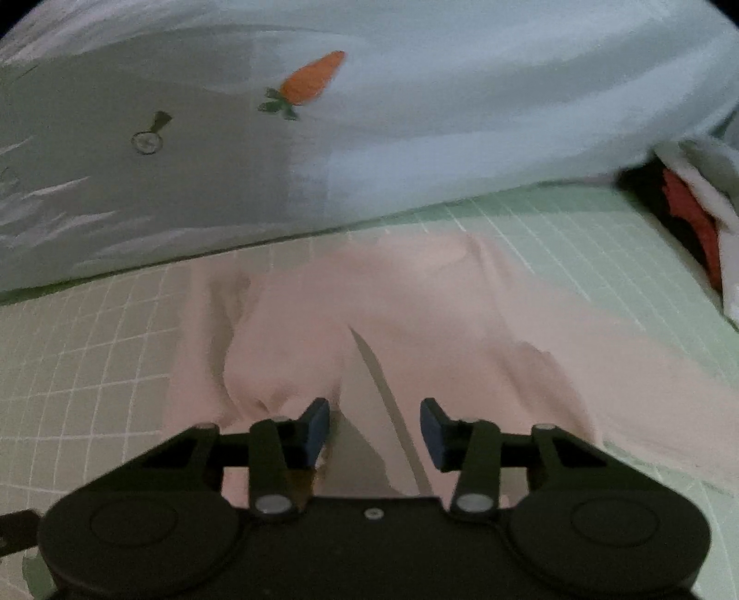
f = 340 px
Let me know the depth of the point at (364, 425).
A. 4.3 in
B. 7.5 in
B
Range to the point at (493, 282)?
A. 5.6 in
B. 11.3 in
B
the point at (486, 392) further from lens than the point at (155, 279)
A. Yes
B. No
B
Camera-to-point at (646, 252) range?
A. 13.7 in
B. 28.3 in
A
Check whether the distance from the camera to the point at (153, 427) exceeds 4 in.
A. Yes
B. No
A
